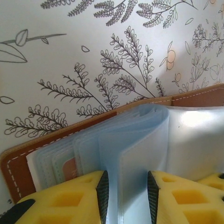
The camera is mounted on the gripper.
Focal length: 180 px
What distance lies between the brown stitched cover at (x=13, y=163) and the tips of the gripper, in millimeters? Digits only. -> 53
